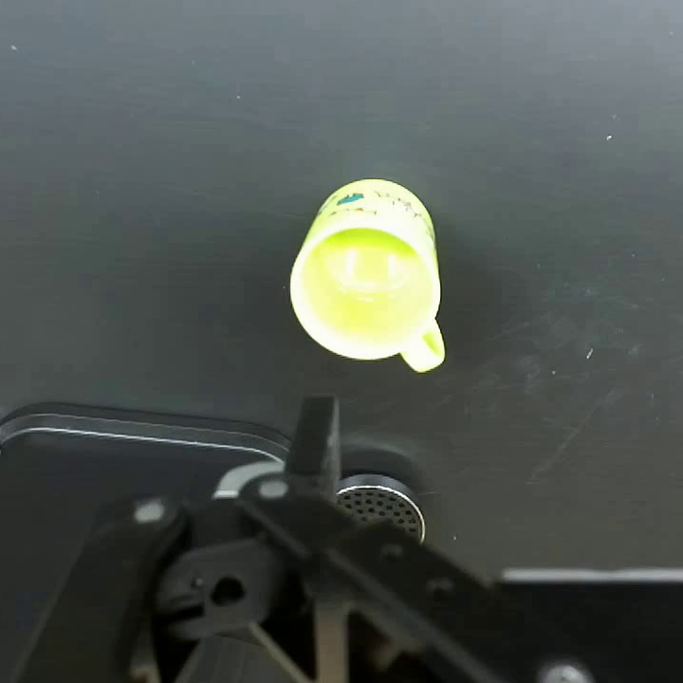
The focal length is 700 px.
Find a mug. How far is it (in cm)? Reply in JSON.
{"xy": [366, 288], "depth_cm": 48.6}
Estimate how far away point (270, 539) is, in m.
0.11
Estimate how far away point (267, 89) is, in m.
0.44
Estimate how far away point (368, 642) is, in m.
0.10
